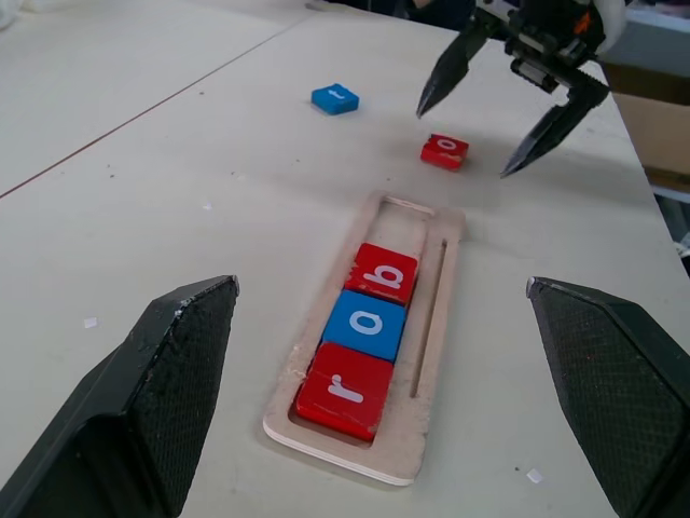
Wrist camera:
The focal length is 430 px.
- Which is the more compact object in reality, the blue block at 368,324 or the wooden tray at 423,232?
= blue block
- In the image, is the blue block at 368,324 up or down from the wooden tray at 423,232?
= down
